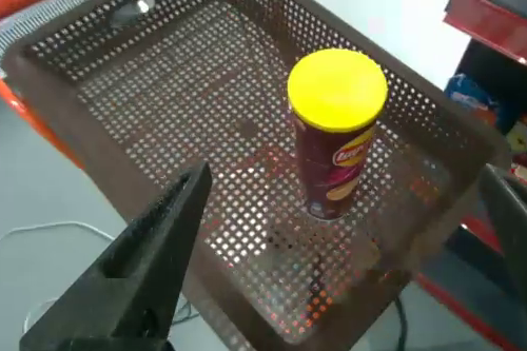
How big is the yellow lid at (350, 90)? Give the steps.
Real size ≈ 7.2 cm
Endpoints: (288, 90), (387, 90)
Apparent size = 387 - 288 = 99 px
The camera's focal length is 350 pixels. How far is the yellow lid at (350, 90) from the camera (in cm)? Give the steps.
Distance = focal length * real size / apparent size = 350 * 7.2 / 99 = 25.5 cm
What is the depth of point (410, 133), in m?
0.439
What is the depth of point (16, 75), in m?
0.442
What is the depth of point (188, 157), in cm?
45.8
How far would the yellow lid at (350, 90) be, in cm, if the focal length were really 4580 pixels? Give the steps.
Distance = focal length * real size / apparent size = 4580 * 7.2 / 99 = 333.1 cm
